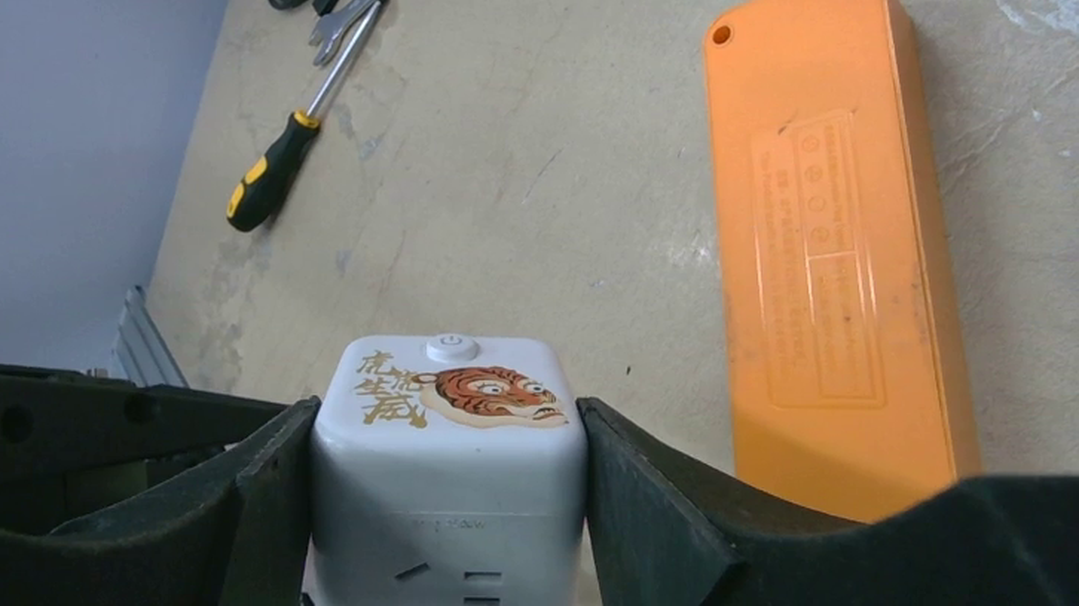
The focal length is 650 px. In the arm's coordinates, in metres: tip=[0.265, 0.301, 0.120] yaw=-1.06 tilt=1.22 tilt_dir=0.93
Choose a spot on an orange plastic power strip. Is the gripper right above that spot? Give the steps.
Orange plastic power strip: pixel (849, 383)
Where the gripper would land: (452, 372)
Offset right in the picture ~ 0.058 m
Offset up in the picture ~ -0.003 m
Picture right, in the arm's axes = (cos(yaw), sin(yaw)) = (cos(-1.06), sin(-1.06)) = (0.489, -0.872)
Picture up, in the arm's axes = (-sin(yaw), cos(yaw)) = (0.872, 0.489)
Move = offset right * picture right + offset up * picture up = 0.058 * (0.489, -0.872) + (-0.003) * (0.872, 0.489) = (0.026, -0.052) m
New position = tip + move = (0.265, 0.301) + (0.026, -0.052) = (0.291, 0.249) m
Length of the move = sqrt(0.026**2 + (-0.052)**2) = 0.058 m
Lined up (within 0.02 m)? 0.058 >= 0.02, so no
